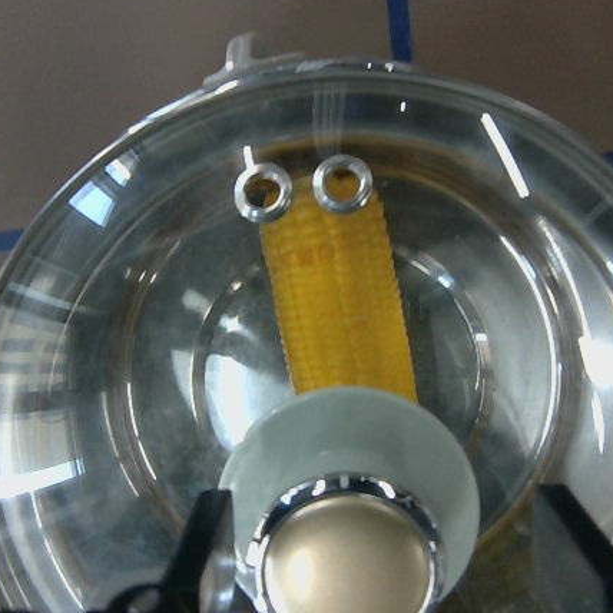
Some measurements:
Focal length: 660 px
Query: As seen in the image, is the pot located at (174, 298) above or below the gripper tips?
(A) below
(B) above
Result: B
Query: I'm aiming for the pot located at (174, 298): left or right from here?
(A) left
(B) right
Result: A
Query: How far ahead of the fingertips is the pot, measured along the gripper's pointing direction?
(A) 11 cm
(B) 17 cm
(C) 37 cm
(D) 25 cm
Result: A
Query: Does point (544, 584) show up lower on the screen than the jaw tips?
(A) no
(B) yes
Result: B
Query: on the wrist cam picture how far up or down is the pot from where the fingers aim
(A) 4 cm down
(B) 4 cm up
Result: B
